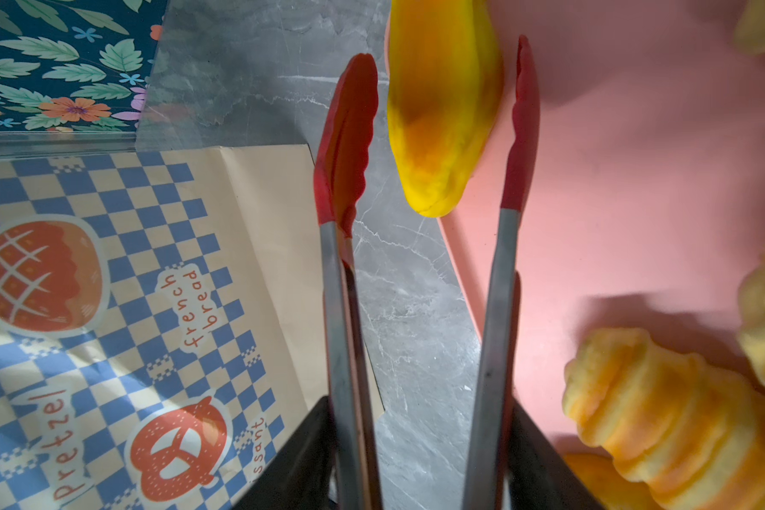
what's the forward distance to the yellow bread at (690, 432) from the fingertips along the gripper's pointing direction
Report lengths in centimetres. 0.9 cm
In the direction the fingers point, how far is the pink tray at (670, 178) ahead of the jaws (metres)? 0.062 m
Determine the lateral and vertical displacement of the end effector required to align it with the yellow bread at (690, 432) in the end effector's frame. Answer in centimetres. Right by 11.2 cm; down by 2.8 cm
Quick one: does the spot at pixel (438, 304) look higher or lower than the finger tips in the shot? Higher
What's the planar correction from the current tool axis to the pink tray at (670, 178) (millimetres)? Right by 114 mm; up by 55 mm
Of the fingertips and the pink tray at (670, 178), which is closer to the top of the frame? The pink tray at (670, 178)
